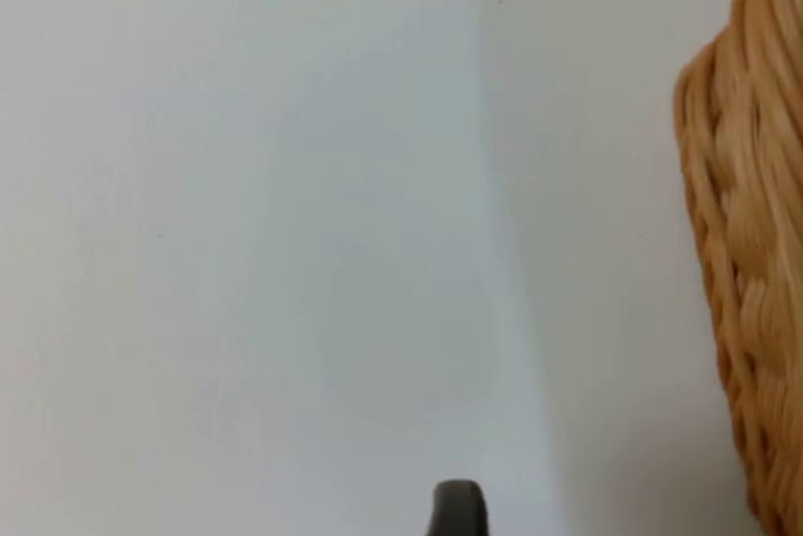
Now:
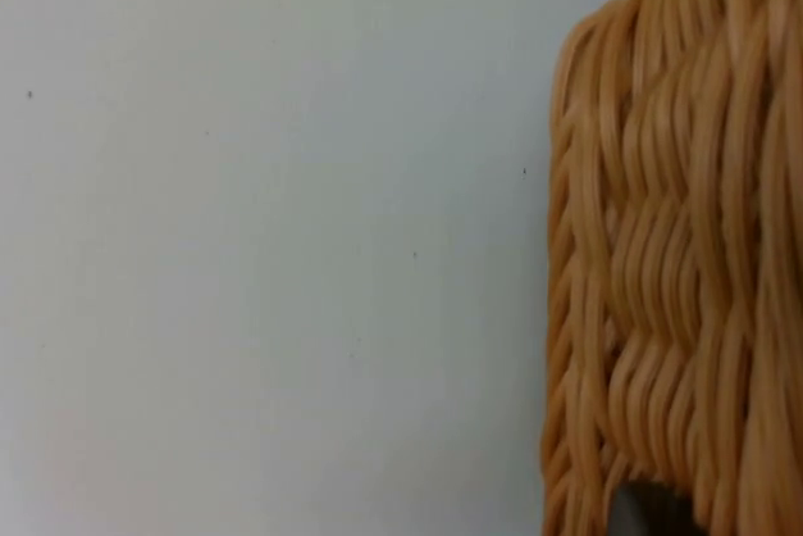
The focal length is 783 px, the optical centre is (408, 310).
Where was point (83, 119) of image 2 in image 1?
[372, 7]
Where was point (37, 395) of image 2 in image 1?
[332, 259]
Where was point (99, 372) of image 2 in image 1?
[382, 241]
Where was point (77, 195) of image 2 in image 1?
[366, 77]
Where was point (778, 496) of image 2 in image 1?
on the gripper
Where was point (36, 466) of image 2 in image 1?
[330, 322]
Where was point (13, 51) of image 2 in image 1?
out of view
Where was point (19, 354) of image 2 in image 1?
[318, 220]
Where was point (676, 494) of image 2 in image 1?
on the gripper
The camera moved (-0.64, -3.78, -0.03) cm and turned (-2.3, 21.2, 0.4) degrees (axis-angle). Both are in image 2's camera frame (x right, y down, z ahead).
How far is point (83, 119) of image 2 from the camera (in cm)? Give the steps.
In image 1: (372, 7)
Lens distortion: small
Corrected for the turn = (372, 7) rotated by (2.3, -21.2, -0.4) degrees = (56, -59)
Shift in y = -59 − 119 = -178 px
Pixels from centre = -59 − 310 = -369 px
Depth = (focal length × move down − pixels from centre × move ahead) / shift = (783 × (-3.78) − (-369) × (-0.03)) / (-178) = (-2959.74 − 11.07) / (-178) = -2970.81 / (-178) = 16.7 cm
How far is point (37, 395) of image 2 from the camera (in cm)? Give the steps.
In image 1: (332, 259)
Lens distortion: small
Corrected for the turn = (332, 259) rotated by (2.3, -21.2, -0.4) degrees = (12, 221)
Shift in y = 221 − 395 = -174 px
Pixels from centre = 221 − 310 = -89 px
Depth = (focal length × move down − pixels from centre × move ahead) / shift = (783 × (-3.78) − (-89) × (-0.03)) / (-174) = (-2959.74 − 2.67) / (-174) = -2962.41 / (-174) = 17.0 cm
